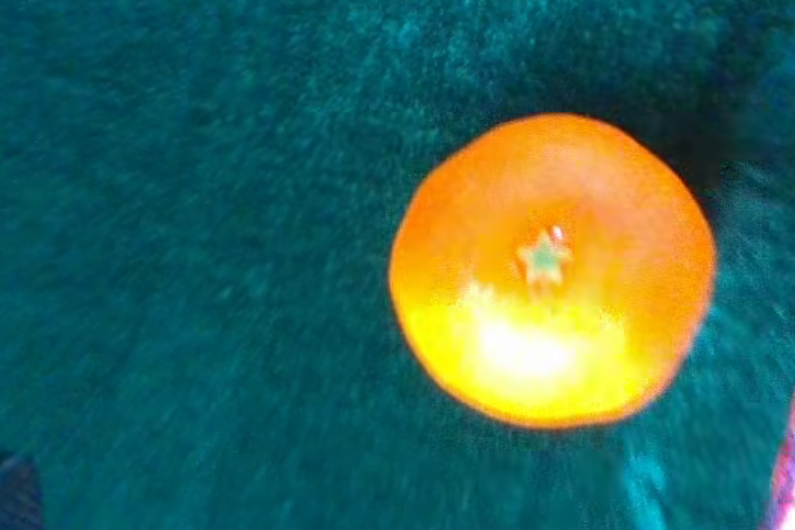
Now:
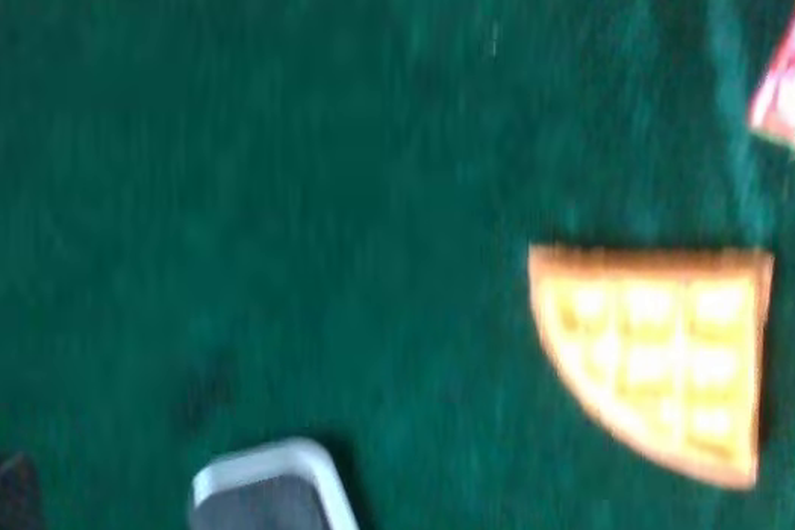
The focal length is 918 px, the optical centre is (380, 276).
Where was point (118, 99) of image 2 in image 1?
out of view
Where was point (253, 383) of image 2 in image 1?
out of view
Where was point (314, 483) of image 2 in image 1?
out of view
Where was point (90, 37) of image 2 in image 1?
out of view
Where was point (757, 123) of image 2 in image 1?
out of view
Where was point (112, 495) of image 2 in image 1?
out of view
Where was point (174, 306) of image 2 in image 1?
out of view
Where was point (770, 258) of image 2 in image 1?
out of view
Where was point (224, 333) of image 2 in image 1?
out of view
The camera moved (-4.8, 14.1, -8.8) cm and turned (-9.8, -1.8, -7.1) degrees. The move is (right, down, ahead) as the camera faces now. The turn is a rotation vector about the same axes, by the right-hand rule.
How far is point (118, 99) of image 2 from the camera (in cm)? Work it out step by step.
Same point in image 1: out of view, so can't triangulate
Estimated depth ~ 39.3 cm
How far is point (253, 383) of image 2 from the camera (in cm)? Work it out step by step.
Same point in image 1: out of view, so can't triangulate
Estimated depth ~ 39.8 cm
